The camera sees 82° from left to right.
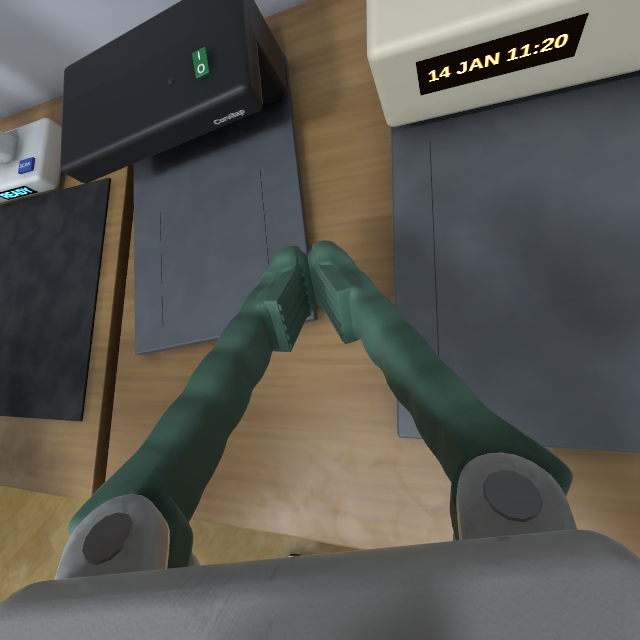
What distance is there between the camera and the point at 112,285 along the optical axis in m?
0.53

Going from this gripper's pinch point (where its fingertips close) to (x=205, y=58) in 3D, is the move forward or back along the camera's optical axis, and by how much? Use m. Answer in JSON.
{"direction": "forward", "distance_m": 0.176}

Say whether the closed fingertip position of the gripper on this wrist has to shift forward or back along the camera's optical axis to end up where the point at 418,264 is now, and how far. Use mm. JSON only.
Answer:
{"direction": "forward", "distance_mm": 169}

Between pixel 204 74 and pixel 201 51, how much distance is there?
0.02 metres

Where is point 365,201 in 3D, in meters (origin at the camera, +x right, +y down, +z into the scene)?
(0.050, -0.131, 0.407)

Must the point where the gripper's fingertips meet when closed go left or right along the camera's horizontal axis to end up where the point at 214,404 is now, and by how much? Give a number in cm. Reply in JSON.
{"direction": "left", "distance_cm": 2.7}

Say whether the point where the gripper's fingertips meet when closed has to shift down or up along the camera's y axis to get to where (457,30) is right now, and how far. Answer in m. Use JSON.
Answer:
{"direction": "up", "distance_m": 0.178}

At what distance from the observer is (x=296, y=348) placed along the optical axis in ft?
1.34

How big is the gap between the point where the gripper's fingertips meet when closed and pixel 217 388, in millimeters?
84

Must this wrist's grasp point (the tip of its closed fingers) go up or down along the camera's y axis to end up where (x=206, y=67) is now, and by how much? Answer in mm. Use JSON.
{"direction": "up", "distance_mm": 218}

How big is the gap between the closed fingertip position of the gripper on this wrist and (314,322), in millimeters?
232

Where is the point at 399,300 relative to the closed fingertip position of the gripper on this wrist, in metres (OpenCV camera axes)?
(0.078, 0.004, 0.170)

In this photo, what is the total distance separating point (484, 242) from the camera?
327 mm

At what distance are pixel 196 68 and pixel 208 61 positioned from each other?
0.01 metres

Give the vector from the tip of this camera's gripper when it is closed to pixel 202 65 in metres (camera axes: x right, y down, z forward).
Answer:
(-0.108, -0.221, 0.178)

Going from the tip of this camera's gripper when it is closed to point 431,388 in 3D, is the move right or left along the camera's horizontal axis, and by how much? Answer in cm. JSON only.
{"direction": "right", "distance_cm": 3.2}

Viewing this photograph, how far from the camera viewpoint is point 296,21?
19.09 inches

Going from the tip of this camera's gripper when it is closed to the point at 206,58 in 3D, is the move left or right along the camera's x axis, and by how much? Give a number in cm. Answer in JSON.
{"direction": "left", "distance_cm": 10.4}

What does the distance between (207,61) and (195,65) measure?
0.01 metres

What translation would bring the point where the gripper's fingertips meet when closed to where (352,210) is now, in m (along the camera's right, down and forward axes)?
(0.040, -0.100, 0.236)
